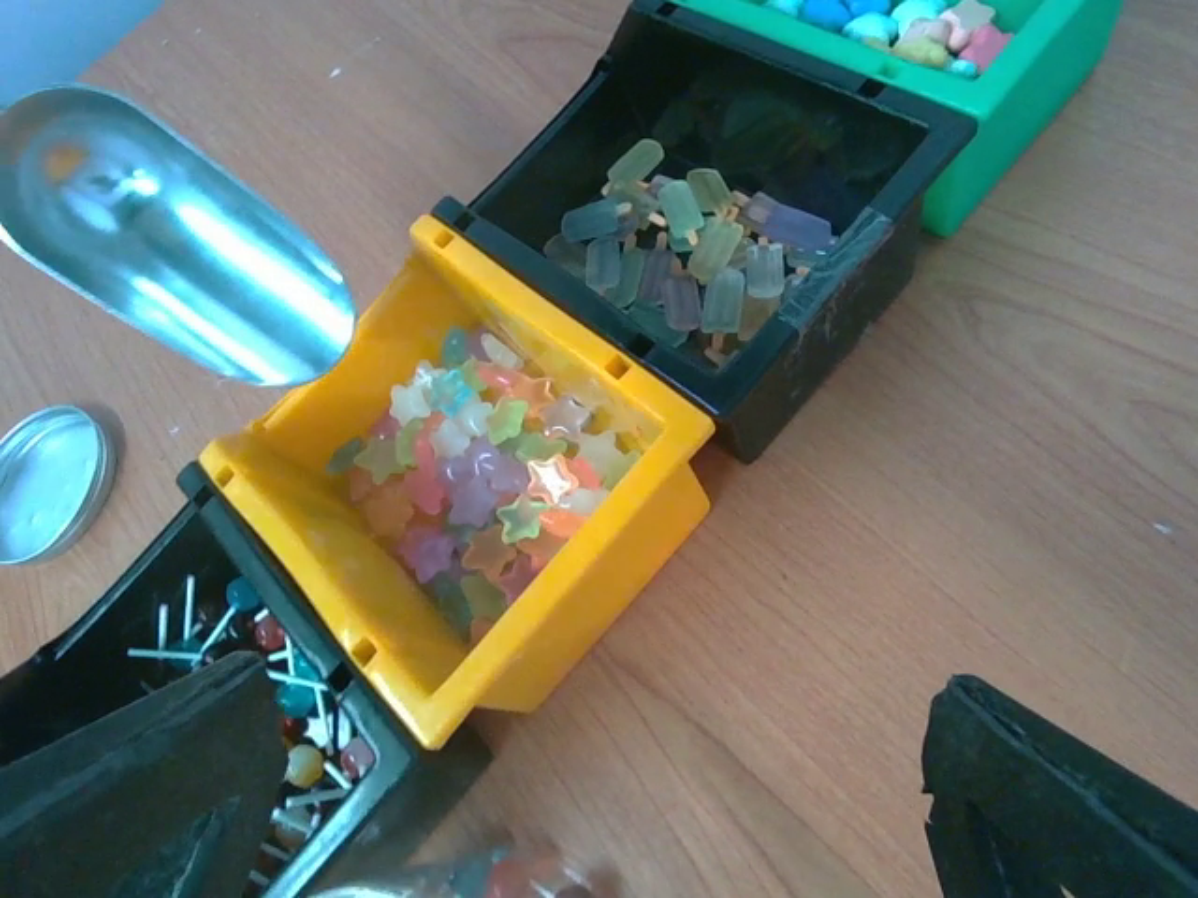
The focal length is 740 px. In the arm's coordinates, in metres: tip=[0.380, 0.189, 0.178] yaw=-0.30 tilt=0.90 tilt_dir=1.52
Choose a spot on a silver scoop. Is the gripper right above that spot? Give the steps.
Silver scoop: at (115, 204)
Where the gripper would land: (758, 748)
Error right in the image ≈ -0.177 m
Error up in the image ≈ 0.157 m
Image right, in the arm's axes = (cos(yaw), sin(yaw)) = (cos(-0.30), sin(-0.30)) = (0.955, -0.296)
Image up, in the arm's axes = (-sin(yaw), cos(yaw)) = (0.296, 0.955)
Move = error right × image right + error up × image up = -0.177 × (0.955, -0.296) + 0.157 × (0.296, 0.955) = (-0.123, 0.202) m
New position = tip + move = (0.380, 0.189) + (-0.123, 0.202) = (0.257, 0.391) m
Distance to move = √((-0.123)² + 0.202²) = 0.237 m
Lined up (within 0.02 m)? 0.237 ≥ 0.02, so no
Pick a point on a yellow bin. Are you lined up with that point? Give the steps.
Yellow bin: at (268, 468)
Where the gripper would land: (758, 748)
Error right in the image ≈ -0.167 m
Error up in the image ≈ 0.095 m
Image right, in the arm's axes = (cos(yaw), sin(yaw)) = (cos(-0.30), sin(-0.30)) = (0.955, -0.296)
Image up, in the arm's axes = (-sin(yaw), cos(yaw)) = (0.296, 0.955)
Move = error right × image right + error up × image up = -0.167 × (0.955, -0.296) + 0.095 × (0.296, 0.955) = (-0.131, 0.140) m
New position = tip + move = (0.380, 0.189) + (-0.131, 0.140) = (0.249, 0.329) m
Distance to move = √((-0.131)² + 0.140²) = 0.192 m
Lined up (within 0.02 m)? 0.192 ≥ 0.02, so no
